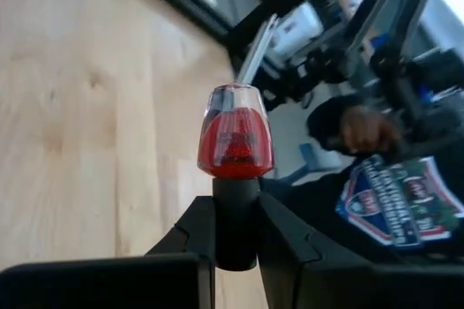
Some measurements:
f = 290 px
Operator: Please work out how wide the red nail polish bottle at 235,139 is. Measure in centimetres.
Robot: 2.3 cm
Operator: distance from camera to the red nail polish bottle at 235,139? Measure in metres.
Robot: 0.091 m
